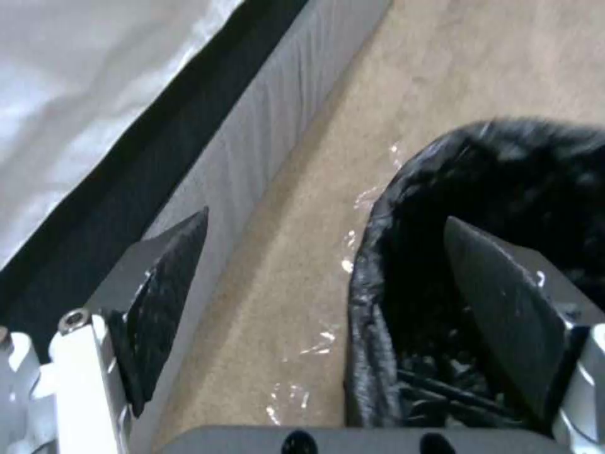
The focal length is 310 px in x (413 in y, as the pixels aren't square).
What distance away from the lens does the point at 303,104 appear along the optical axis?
562 millimetres

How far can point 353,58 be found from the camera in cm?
70.9

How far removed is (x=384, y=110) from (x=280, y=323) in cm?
40.2

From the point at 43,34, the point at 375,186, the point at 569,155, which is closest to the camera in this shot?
the point at 43,34

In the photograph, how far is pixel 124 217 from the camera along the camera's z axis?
0.277m

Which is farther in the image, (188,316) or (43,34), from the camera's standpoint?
(188,316)

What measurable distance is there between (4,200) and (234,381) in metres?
0.303

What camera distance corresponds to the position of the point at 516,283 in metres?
0.093

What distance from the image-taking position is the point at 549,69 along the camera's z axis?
0.668 m

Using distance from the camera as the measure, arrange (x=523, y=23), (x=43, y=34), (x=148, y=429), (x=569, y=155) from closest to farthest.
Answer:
(x=43, y=34) < (x=569, y=155) < (x=148, y=429) < (x=523, y=23)

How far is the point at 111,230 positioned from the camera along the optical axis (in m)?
0.267

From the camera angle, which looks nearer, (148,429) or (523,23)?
(148,429)

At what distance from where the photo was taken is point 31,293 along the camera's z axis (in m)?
0.221

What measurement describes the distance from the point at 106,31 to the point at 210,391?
1.134ft

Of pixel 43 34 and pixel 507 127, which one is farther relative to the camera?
pixel 507 127

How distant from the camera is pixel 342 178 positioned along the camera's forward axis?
0.563 meters

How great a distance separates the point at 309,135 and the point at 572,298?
1.828 feet

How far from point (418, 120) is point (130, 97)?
1.777ft

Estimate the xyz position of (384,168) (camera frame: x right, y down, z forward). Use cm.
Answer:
(15.3, -8.0, 56.9)

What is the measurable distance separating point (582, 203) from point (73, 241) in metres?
0.388

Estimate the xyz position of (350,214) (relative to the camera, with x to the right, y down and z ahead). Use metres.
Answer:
(0.082, -0.016, 0.528)

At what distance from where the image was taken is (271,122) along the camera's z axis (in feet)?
1.557

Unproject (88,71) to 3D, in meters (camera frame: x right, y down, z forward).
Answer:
(-0.137, -0.075, 0.195)
